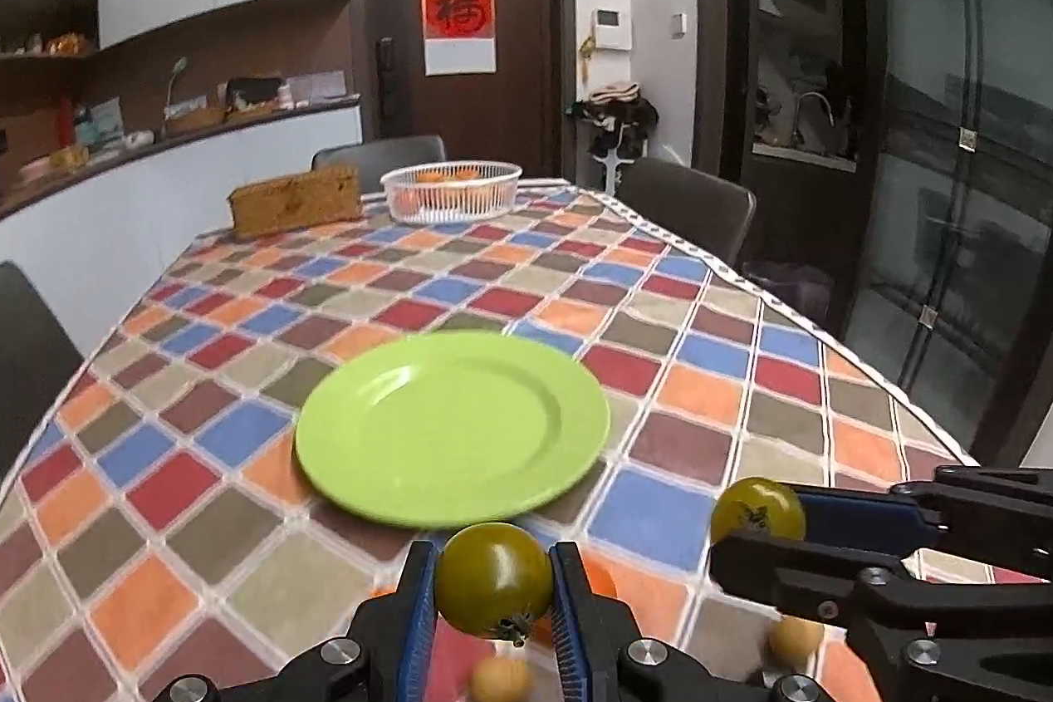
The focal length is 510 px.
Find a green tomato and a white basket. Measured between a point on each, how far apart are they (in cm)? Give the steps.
Green tomato: at (495, 581), depth ~ 10.1 cm
White basket: at (453, 191), depth ~ 79.8 cm
Offset in the image plane ~ 43.4 cm
Depth offset = 79.8 - 10.1 = 69.7 cm
Total distance = sqrt(offset in the image plane**2 + depth offset**2) = sqrt(43.4**2 + 69.7**2) = 82.1 cm
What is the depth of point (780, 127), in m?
2.08
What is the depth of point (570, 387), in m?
0.37
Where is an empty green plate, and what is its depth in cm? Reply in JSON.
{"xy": [453, 428], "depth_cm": 35.8}
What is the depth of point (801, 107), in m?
2.02
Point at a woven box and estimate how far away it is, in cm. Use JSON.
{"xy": [296, 199], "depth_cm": 82.8}
